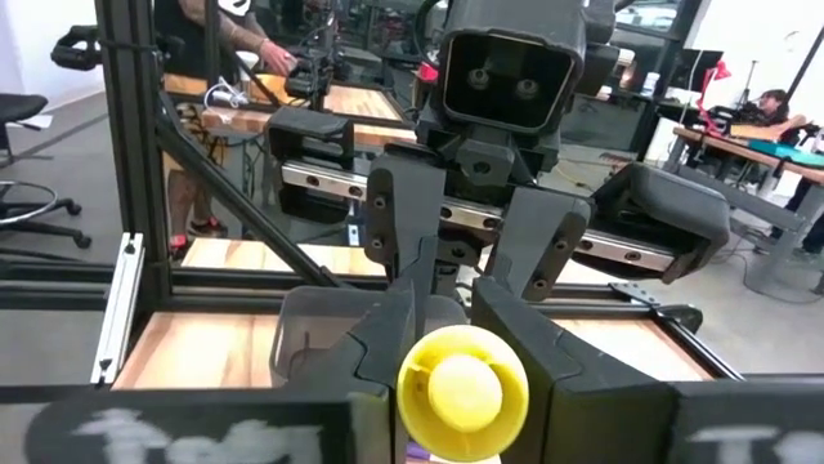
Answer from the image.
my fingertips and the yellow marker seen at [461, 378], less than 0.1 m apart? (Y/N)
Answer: Y
